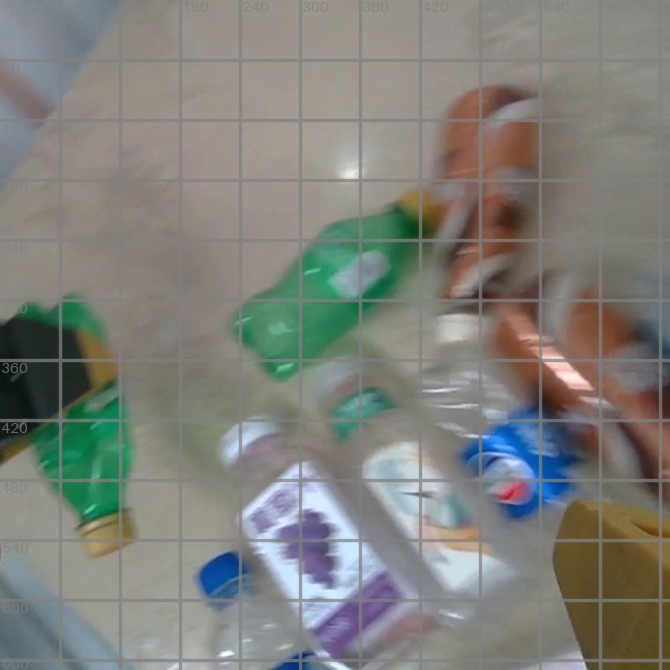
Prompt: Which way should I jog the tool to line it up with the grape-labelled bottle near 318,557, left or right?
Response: right

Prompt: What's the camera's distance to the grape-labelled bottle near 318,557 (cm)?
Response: 31.3

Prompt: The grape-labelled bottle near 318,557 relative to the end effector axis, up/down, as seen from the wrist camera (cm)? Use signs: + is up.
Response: -18.5

